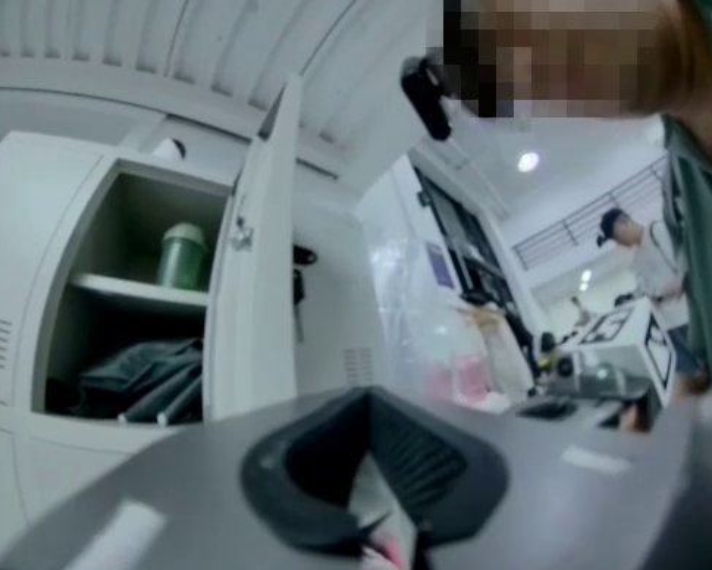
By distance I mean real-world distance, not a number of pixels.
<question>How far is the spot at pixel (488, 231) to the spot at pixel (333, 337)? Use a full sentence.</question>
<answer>distance from the spot at pixel (488, 231) to the spot at pixel (333, 337) is roughly 19 feet</answer>
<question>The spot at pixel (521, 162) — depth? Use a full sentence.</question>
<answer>The camera is separated from the spot at pixel (521, 162) by 13 feet.</answer>
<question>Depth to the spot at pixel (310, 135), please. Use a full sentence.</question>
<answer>The distance between the lens and the spot at pixel (310, 135) is 4 feet.</answer>
